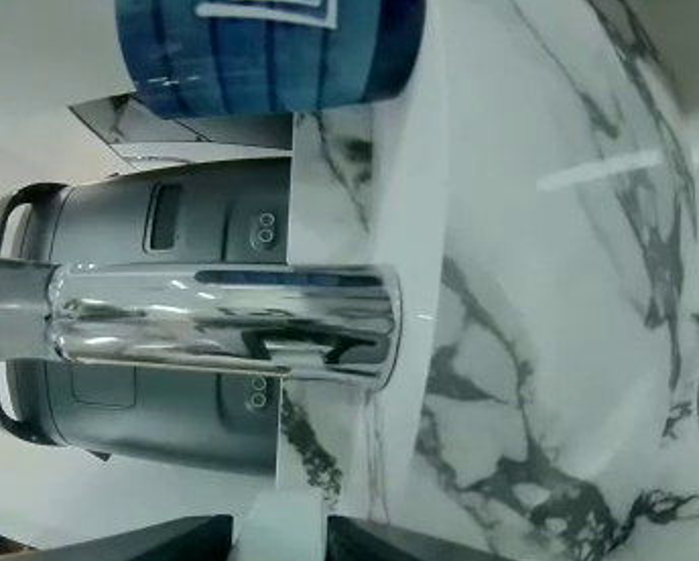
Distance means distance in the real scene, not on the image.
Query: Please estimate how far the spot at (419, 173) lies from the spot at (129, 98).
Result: about 730 millimeters
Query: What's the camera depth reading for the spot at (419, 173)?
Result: about 99 millimeters
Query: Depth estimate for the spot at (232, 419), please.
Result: about 373 millimeters
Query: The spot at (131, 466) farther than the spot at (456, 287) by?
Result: about 459 millimeters
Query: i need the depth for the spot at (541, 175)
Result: about 83 millimeters
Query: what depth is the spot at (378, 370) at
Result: about 104 millimeters
